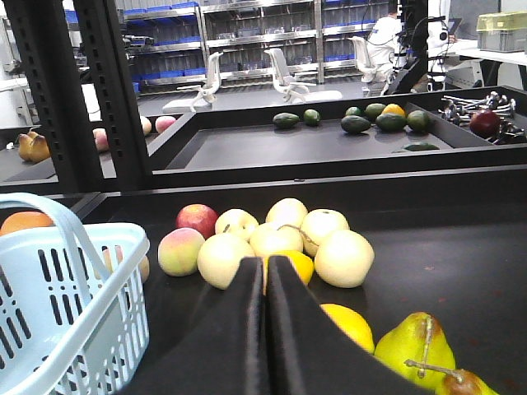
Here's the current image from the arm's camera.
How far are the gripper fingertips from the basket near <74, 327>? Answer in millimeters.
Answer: Estimated at 265 mm.
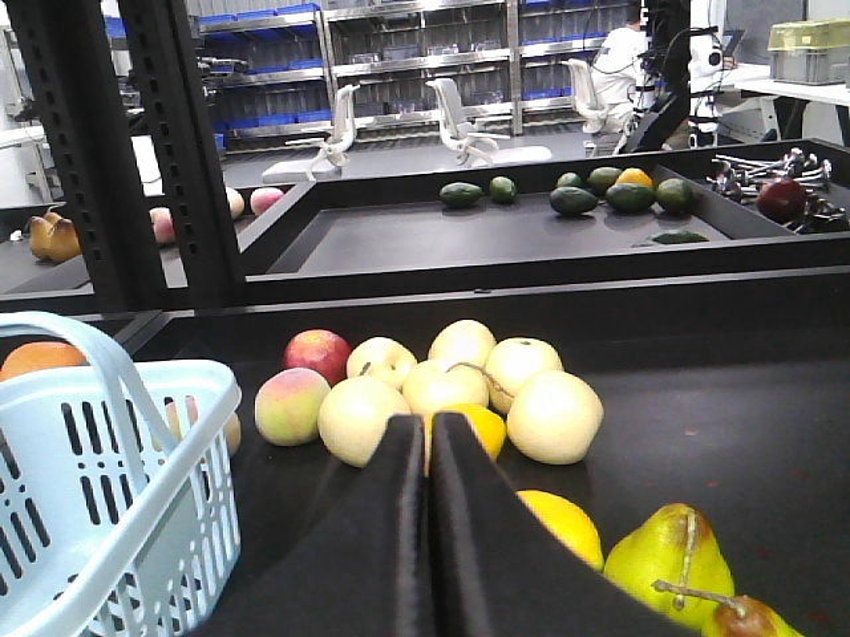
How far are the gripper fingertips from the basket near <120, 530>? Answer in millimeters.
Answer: Estimated at 263 mm.
